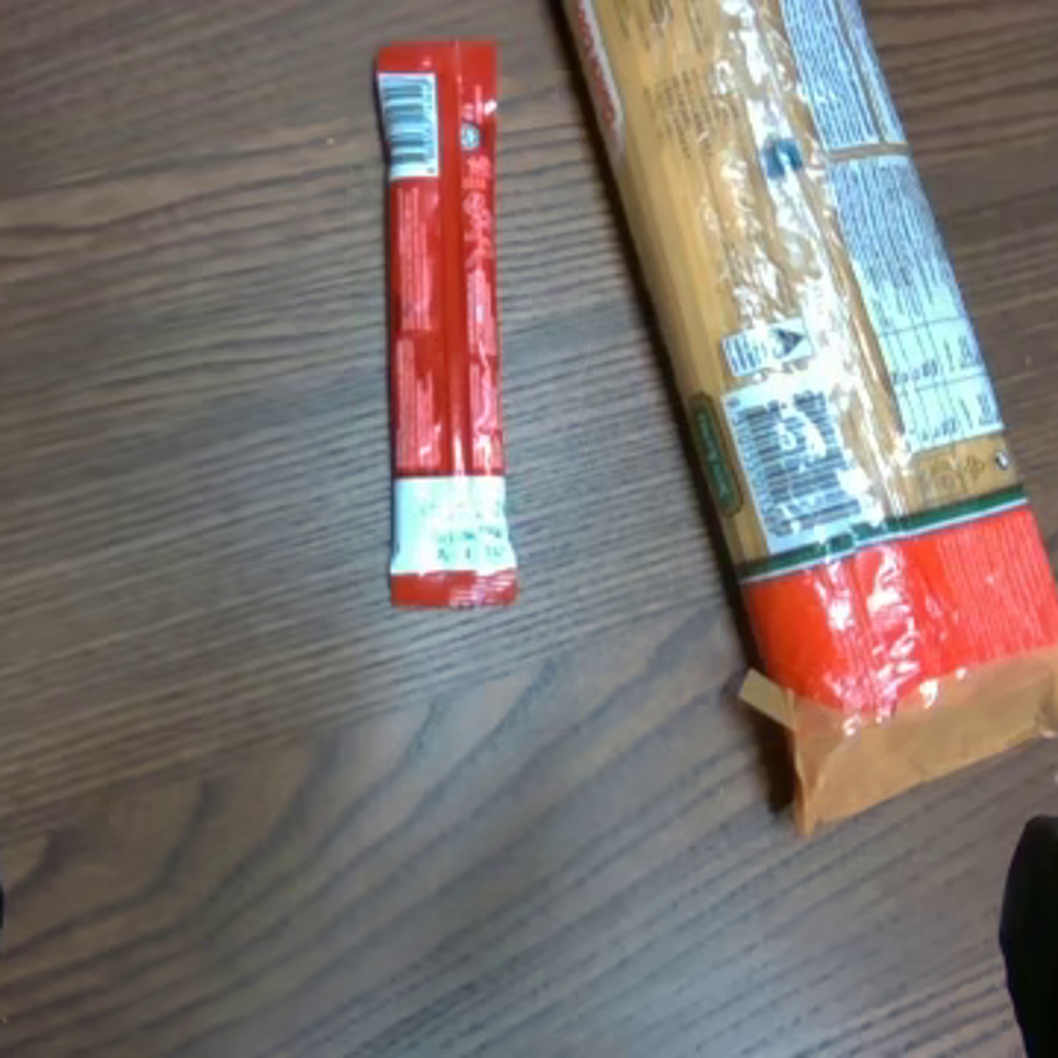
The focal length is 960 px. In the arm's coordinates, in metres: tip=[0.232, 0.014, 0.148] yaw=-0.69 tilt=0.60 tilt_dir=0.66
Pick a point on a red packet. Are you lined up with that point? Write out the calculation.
Red packet: pixel (456, 562)
Spot straight below the gripper: (396, 734)
Error right in the picture ≈ 0.014 m
Error up in the picture ≈ 0.044 m
Picture right, in the arm's axes = (cos(yaw), sin(yaw)) = (cos(-0.69), sin(-0.69)) = (0.771, -0.637)
Picture up, in the arm's axes = (-sin(yaw), cos(yaw)) = (0.637, 0.771)
Move = error right * picture right + error up * picture up = 0.014 * (0.771, -0.637) + 0.044 * (0.637, 0.771) = (0.039, 0.025) m
Goal = tip + move = (0.232, 0.014) + (0.039, 0.025) = (0.271, 0.039) m
Length of the move = sqrt(0.039^2 + 0.025^2) = 0.046 m
Lined up (within 0.02 m)? 0.046 >= 0.02, so no
